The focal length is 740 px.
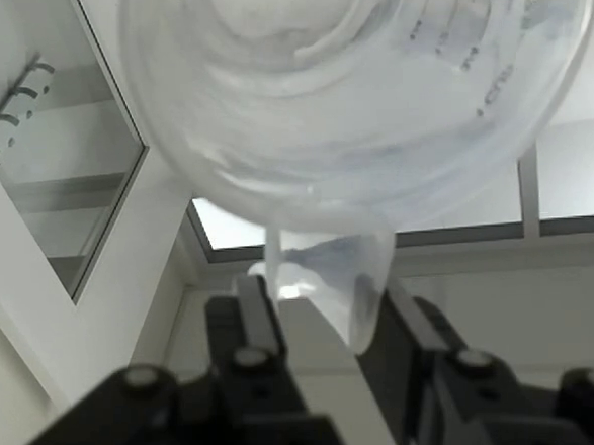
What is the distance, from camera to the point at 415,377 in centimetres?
13.5

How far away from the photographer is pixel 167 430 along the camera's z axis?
0.368 ft

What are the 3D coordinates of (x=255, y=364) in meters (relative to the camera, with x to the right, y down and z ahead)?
(-0.007, 0.024, 0.125)

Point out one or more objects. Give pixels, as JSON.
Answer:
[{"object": "jug", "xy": [359, 116]}]

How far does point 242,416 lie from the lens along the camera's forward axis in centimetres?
10.9

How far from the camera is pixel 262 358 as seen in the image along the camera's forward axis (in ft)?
0.413

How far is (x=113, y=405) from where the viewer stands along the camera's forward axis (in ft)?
0.359

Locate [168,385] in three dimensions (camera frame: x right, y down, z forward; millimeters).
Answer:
(-20, 26, 116)

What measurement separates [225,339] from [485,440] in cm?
5.4

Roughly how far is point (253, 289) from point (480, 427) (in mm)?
65

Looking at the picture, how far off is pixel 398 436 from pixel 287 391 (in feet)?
0.120

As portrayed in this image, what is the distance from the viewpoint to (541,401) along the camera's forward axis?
0.127 meters

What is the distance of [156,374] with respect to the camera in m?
0.117

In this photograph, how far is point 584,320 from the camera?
6.580 ft
